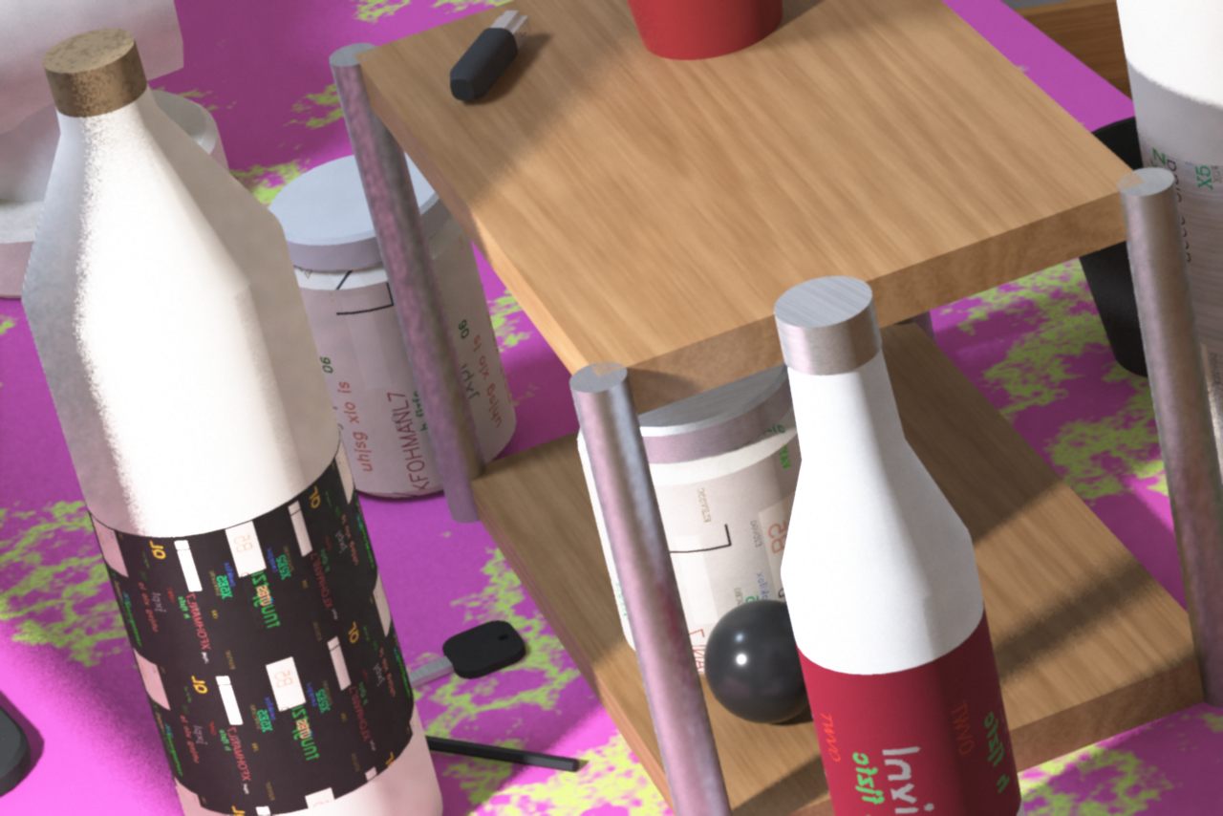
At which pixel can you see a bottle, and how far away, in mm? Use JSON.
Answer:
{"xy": [214, 464], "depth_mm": 1383}

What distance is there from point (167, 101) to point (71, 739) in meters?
0.461

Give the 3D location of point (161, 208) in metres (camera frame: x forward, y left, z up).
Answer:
(1.356, 0.142, 0.063)

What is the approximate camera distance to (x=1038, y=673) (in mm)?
1470

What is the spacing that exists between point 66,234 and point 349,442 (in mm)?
334

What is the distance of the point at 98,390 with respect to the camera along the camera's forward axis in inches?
54.02

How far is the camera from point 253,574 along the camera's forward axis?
4.608 feet

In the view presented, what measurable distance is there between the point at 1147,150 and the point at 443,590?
327mm

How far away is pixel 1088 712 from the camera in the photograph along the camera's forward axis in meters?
1.452

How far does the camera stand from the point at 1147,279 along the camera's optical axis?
1.377 metres

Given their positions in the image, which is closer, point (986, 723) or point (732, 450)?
point (986, 723)

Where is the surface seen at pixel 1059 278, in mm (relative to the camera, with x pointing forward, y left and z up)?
(1734, -181, 52)

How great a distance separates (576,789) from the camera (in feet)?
4.917

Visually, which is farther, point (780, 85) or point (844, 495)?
point (780, 85)

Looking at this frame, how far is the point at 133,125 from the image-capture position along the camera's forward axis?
1354 millimetres

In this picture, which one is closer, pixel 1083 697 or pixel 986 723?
pixel 986 723

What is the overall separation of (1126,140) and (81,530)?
0.445 metres

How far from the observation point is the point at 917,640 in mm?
1312
